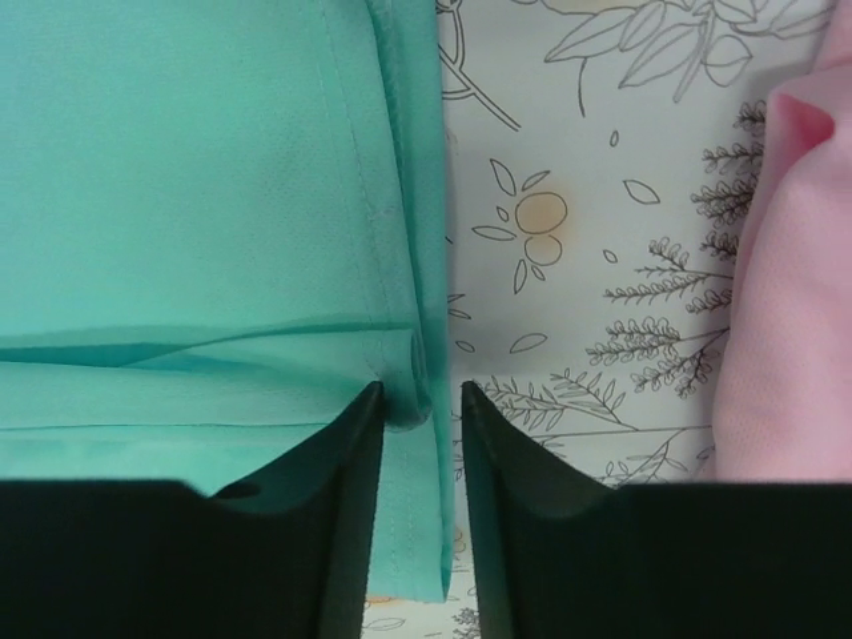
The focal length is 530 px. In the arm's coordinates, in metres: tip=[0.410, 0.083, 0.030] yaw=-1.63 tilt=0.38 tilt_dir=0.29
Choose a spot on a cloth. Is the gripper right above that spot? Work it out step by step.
Cloth: pixel (222, 192)
Going straight down, the gripper lands at: (421, 392)
Gap right in the picture ≈ -0.051 m
Gap up in the picture ≈ 0.054 m
Picture right, in the arm's axes = (cos(yaw), sin(yaw)) = (cos(-1.63), sin(-1.63)) = (-0.059, -0.998)
Picture up, in the arm's axes = (-sin(yaw), cos(yaw)) = (0.998, -0.059)
Move = gap right · picture right + gap up · picture up = -0.051 · (-0.059, -0.998) + 0.054 · (0.998, -0.059) = (0.057, 0.048) m
Goal = tip + move = (0.410, 0.083) + (0.057, 0.048) = (0.467, 0.131) m
Length of the move = √(0.057² + 0.048²) = 0.075 m
Lined up (within 0.02 m)? 0.075 ≥ 0.02, so no
